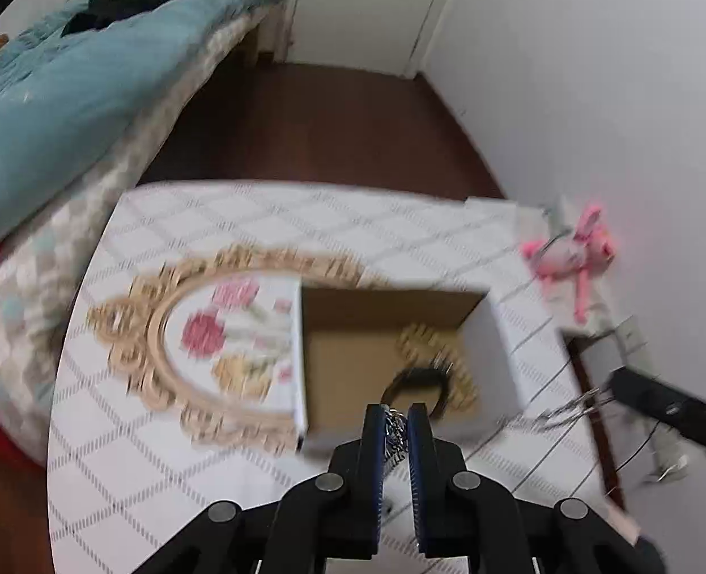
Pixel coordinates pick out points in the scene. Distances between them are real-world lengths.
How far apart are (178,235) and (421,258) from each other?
290 mm

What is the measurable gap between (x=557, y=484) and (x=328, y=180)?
1.137m

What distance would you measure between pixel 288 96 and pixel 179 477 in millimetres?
1752

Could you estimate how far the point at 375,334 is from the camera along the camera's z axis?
33.5 cm

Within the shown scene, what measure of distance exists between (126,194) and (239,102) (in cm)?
132.4

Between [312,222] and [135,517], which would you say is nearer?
[135,517]

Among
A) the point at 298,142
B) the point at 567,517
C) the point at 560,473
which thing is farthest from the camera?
the point at 298,142

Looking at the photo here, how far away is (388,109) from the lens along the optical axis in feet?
5.491

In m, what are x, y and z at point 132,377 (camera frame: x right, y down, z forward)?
(-0.203, 0.075, 0.262)

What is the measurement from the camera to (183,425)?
0.251 m

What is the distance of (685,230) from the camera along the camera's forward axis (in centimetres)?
51.2

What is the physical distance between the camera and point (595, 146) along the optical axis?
2.538 ft

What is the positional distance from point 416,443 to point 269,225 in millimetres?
349

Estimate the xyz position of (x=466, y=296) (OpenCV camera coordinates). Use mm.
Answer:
(105, 8, 312)

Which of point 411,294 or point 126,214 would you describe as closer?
point 411,294

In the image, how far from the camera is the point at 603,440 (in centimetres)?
71.1

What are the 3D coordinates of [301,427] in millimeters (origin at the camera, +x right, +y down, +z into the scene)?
(-34, 87, 204)

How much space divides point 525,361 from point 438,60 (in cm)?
208.9

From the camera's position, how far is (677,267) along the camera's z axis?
21.24 inches

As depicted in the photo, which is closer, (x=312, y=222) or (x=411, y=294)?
(x=411, y=294)

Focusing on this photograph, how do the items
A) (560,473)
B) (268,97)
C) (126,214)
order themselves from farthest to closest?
(268,97)
(126,214)
(560,473)

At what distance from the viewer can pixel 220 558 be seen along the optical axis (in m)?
0.049

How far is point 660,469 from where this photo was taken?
50.3 cm
